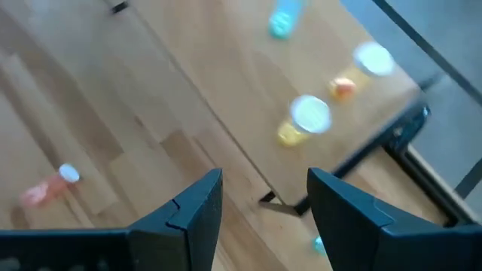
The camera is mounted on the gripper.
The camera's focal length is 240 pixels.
Counting only the direction the gripper points, the white cap at column 309, row 110 is ahead of the jaw tips by 71 millimetres.
Counting only the direction the gripper points, the orange bottle at column 44, row 192 is ahead of the jaw tips by 180 millimetres.
To aim the arm at the white cap at column 309, row 110, jog it 34 millimetres right and 12 millimetres up.
In the tool frame, the up-or-down offset from the tool line to the orange bottle at column 44, row 192 is 129 millimetres down.
